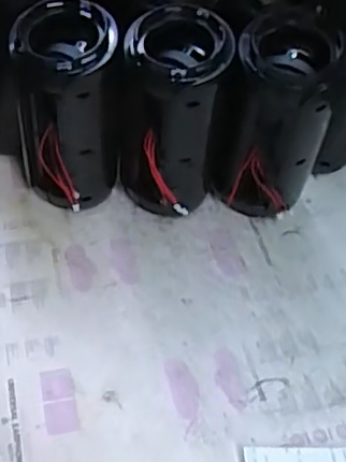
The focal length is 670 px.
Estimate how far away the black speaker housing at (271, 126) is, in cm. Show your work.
Edge pixels: (304, 11), (245, 214)
Physical size: about 13.7 cm
Size in the image = sqrt((304 - 245)^2 + (214 - 11)^2) = 211 px
Distance from the camera = focal length * physical size / size in the image = 670 * 13.7 / 211 = 43.5 cm
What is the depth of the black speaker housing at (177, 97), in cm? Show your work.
Edge pixels: (186, 3), (145, 209)
Physical size: about 13.5 cm
Size in the image = sqrt((186 - 145)^2 + (209 - 3)^2) = 210 px
Distance from the camera = focal length * physical size / size in the image = 670 * 13.5 / 210 = 43.1 cm
